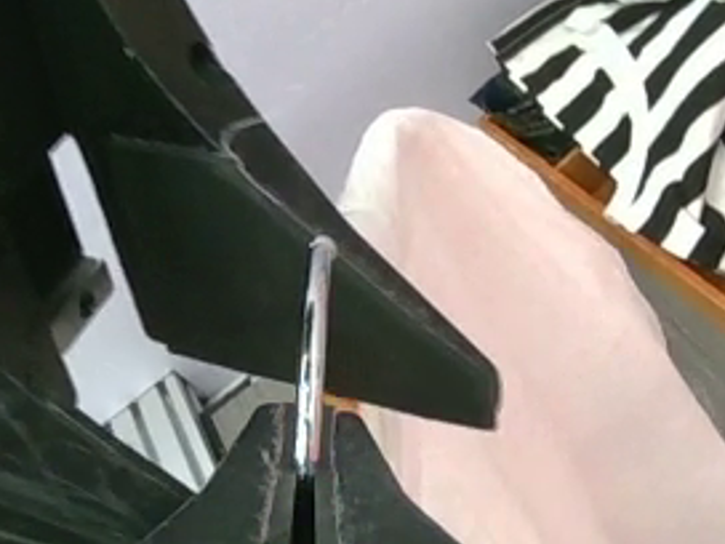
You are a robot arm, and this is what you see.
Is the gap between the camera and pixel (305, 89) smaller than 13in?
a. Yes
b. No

b

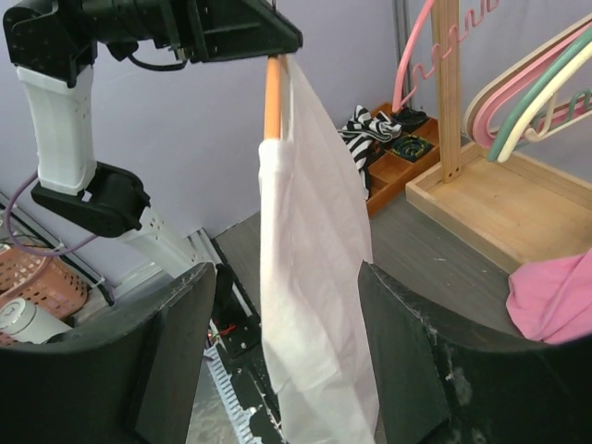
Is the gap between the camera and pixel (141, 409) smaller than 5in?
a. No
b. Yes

b

